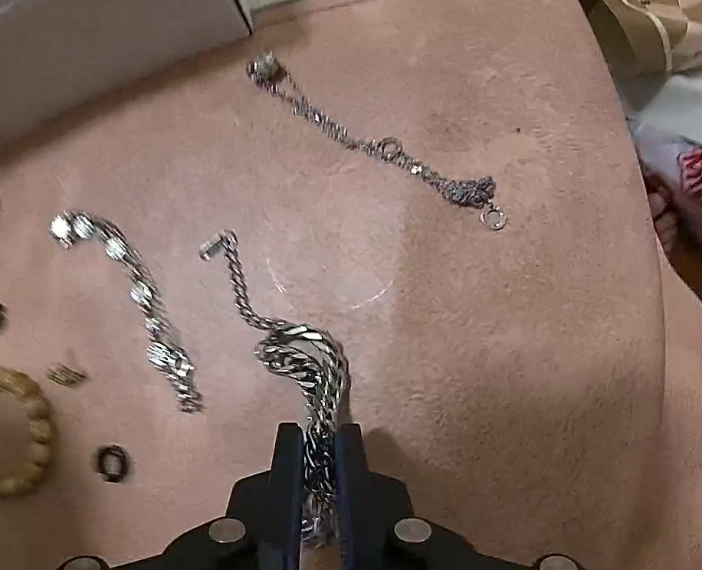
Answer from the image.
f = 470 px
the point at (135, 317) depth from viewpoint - 15.5 cm.
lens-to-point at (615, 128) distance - 14.8 cm.
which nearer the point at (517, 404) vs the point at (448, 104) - The point at (517, 404).
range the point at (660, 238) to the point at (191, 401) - 58.2 cm.
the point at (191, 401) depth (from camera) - 14.6 cm.
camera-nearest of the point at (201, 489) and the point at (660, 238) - The point at (201, 489).
